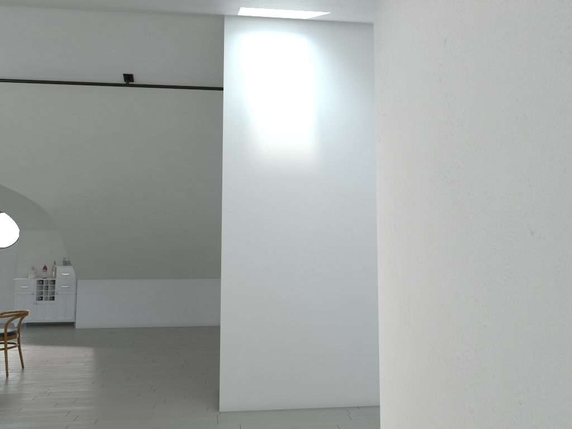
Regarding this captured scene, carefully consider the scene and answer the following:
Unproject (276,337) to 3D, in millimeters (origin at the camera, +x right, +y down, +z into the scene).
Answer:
(-93, 1315, 4717)

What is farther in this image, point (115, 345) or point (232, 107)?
point (115, 345)

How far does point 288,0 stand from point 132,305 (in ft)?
26.2

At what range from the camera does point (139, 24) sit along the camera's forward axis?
567 cm

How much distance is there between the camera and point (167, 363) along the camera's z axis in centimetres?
647

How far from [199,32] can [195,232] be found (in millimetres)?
3785

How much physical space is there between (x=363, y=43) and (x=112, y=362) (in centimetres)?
508

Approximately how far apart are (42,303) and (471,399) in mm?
9798

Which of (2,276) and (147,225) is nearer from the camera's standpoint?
(147,225)

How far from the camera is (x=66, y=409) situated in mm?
4647

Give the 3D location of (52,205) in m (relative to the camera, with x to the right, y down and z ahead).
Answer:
(-3.69, 0.09, 7.81)

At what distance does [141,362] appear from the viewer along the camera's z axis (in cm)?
654

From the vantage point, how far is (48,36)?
18.7 ft

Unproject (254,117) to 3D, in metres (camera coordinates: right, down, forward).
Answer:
(-0.31, -0.81, 4.90)

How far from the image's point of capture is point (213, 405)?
4780 mm

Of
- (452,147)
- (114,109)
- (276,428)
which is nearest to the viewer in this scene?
(452,147)

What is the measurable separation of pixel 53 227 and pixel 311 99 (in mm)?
7278

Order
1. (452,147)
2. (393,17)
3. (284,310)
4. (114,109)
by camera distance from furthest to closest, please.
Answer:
(114,109) → (284,310) → (393,17) → (452,147)

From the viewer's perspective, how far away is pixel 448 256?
1386mm

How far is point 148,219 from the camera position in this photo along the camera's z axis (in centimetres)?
824

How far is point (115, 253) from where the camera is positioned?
8.87 metres

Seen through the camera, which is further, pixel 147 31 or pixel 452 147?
pixel 147 31

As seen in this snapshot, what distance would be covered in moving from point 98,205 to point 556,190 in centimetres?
779
